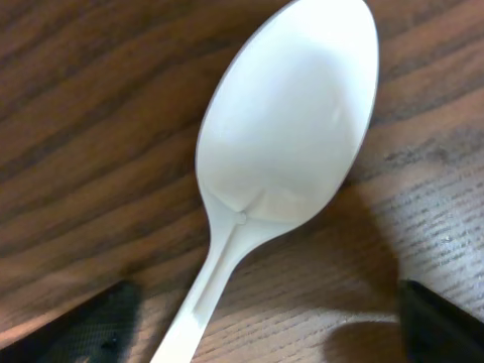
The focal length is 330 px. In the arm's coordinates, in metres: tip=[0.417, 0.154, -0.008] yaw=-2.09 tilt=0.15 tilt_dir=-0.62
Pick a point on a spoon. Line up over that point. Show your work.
Spoon: at (285, 122)
Spot straight below the gripper: (261, 291)
Gap right in the picture ≈ 0.006 m
Gap up in the picture ≈ 0.050 m
Picture right, in the arm's axes = (cos(yaw), sin(yaw)) = (cos(-2.09), sin(-2.09)) = (-0.496, -0.868)
Picture up, in the arm's axes = (-sin(yaw), cos(yaw)) = (0.868, -0.496)
Move = gap right × picture right + gap up × picture up = 0.006 × (-0.496, -0.868) + 0.050 × (0.868, -0.496) = (0.040, -0.030) m
Goal = tip + move = (0.417, 0.154) + (0.040, -0.030) = (0.457, 0.124) m
Length of the move = √(0.040² + (-0.030)²) = 0.050 m
Lined up before moving (within 0.02 m)? 0.050 ≥ 0.02, so no
